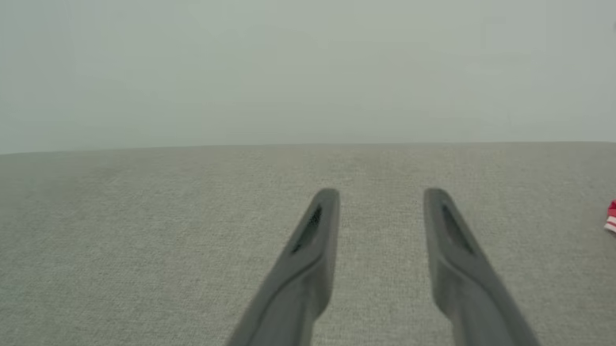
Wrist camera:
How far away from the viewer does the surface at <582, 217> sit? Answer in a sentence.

In camera coordinates, the surface at <582, 217> has a depth of 0.29m.

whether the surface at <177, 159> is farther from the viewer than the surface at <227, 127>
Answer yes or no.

no

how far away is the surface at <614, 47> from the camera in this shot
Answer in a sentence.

The distance between the camera and the surface at <614, 47> comes out to 0.51m.

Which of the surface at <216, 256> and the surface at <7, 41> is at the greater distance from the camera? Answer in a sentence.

Given the surface at <216, 256> and the surface at <7, 41>, the farther one from the lens is the surface at <7, 41>.

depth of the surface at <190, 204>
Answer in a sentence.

From where the picture was taken, the surface at <190, 204> is about 0.39m away.

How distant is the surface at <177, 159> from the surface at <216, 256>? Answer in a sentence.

The surface at <216, 256> and the surface at <177, 159> are 0.23m apart.

